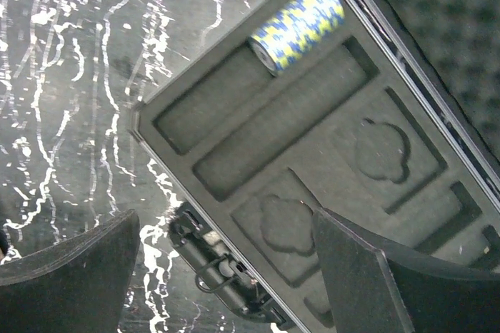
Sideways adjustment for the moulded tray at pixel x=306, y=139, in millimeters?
Right: 67 millimeters
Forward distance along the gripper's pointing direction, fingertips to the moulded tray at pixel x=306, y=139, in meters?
~0.107 meters
